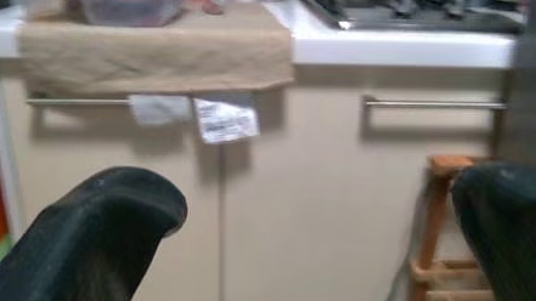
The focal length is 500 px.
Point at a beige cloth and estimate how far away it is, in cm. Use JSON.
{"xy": [240, 50], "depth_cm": 61.4}
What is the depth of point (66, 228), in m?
0.070
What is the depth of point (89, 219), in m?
0.073
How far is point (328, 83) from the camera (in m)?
0.660
